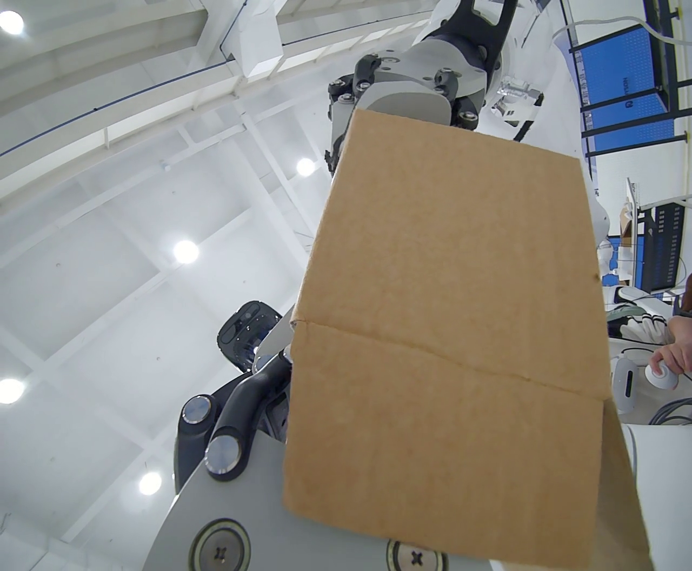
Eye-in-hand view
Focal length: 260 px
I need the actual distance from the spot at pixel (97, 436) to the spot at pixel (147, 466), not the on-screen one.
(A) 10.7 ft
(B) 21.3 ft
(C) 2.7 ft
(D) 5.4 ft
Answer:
C
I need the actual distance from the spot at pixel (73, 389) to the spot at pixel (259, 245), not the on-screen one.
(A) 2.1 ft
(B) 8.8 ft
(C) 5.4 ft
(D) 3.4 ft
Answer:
B
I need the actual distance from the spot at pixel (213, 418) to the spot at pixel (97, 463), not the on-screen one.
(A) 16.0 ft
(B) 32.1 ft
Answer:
A
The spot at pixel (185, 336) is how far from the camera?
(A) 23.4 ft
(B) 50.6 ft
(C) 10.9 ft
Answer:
C
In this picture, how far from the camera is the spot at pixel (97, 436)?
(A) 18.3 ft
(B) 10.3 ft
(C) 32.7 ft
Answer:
B
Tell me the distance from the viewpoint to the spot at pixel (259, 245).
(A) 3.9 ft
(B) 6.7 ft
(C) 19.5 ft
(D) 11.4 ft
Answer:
D
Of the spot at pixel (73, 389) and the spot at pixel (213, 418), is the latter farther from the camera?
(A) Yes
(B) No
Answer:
B
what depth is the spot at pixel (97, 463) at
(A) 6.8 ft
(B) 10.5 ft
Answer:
B
